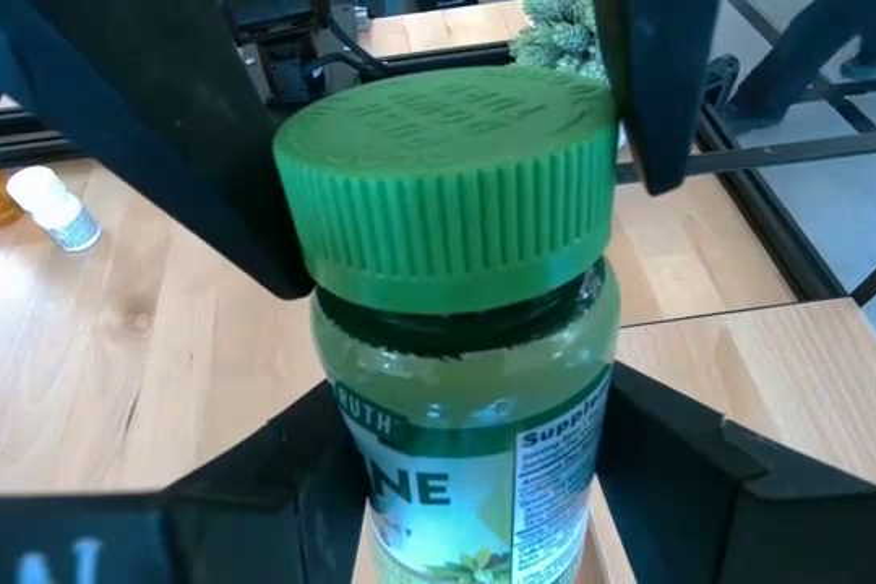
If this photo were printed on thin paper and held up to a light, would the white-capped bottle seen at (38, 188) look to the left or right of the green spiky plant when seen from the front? left
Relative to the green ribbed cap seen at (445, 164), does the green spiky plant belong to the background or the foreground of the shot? the background
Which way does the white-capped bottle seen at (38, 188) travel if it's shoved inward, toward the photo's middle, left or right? right
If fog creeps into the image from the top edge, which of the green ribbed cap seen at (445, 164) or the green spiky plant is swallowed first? the green spiky plant
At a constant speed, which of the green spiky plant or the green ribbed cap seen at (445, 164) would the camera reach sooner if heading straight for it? the green ribbed cap
